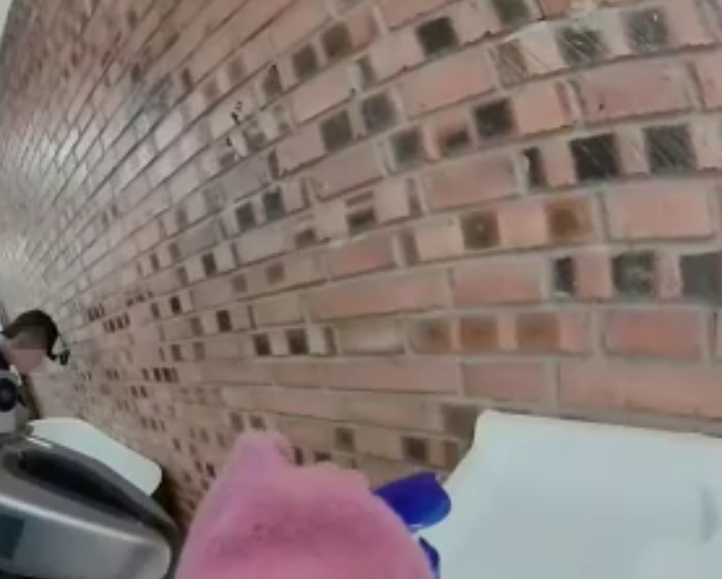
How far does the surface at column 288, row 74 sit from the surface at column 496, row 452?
0.611 m

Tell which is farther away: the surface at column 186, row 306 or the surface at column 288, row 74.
the surface at column 186, row 306

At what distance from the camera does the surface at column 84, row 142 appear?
1.036 m

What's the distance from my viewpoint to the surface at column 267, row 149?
0.681 m

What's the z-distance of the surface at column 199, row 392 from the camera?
0.936 m

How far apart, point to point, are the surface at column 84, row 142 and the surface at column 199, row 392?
0.846 m

